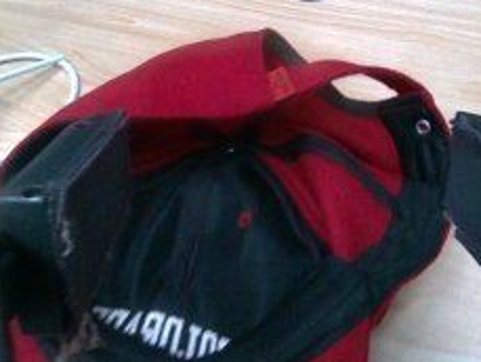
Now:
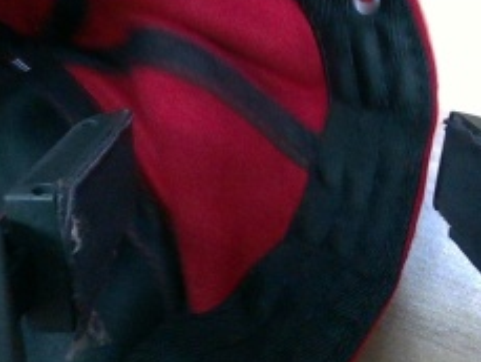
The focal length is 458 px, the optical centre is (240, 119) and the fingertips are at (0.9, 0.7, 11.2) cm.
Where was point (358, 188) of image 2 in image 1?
[418, 218]
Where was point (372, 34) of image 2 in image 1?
[426, 145]
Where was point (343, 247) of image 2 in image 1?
[408, 244]
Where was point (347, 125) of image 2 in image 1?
[413, 190]
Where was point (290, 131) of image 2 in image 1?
[383, 192]
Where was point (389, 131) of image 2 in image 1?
[435, 193]
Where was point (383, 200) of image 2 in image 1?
[431, 223]
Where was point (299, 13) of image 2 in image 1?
[387, 132]
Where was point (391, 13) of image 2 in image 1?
[436, 135]
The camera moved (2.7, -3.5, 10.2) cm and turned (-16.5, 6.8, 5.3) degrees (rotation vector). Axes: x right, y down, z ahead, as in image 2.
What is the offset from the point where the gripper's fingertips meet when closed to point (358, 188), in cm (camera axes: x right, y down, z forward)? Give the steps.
In image 1: (418, 218)
Lens distortion: small
With the camera's turn undone = (418, 218) rotated by (16.5, -6.8, -5.3) degrees = (357, 70)
Shift in y = 70 - 188 = -118 px
Pixels from centre = 70 - 119 = -49 px
Depth = (focal length × move down - pixels from centre × move ahead) / shift = (458 × (-3.5) - (-49) × 10.2) / (-118) = (-1603 - (-499.8)) / (-118) = -1103.2 / (-118) = 9.3 cm
Right of the camera = (x - centre x) × depth / focal length = (358 - 240) × 9.3 / 458 = 2.4 cm
Down from the camera = (y - centre y) × depth / focal length = (188 - 119) × 9.3 / 458 = 1.4 cm
From the fingertips = (right, down, depth) - fingertips = (2.4, 1.4, 9.3) - (0.9, 0.7, 11.2) = (1.5, 0.7, -1.9) cm
Would the fingertips close on that exact spot? yes
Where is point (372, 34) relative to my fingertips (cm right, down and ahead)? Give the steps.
In image 1: (426, 145)
Lens distortion: small
With the camera's turn undone = (426, 145) rotated by (16.5, -6.8, -5.3) degrees = (365, -2)
Shift in y = -2 - 34 = -36 px
Pixels from centre = -2 - 119 = -121 px
Depth = (focal length × move down - pixels from centre × move ahead) / shift = (458 × (-3.5) - (-121) × 10.2) / (-36) = (-1603 - (-1234.2)) / (-36) = -368.8 / (-36) = 10.2 cm
Right of the camera = (x - centre x) × depth / focal length = (372 - 240) × 10.2 / 458 = 2.9 cm
Down from the camera = (y - centre y) × depth / focal length = (34 - 119) × 10.2 / 458 = -1.9 cm
From the fingertips = (right, down, depth) - fingertips = (2.9, -1.9, 10.2) - (0.9, 0.7, 11.2) = (2.0, -2.6, -1.0) cm
Would the fingertips close on that exact spot? no
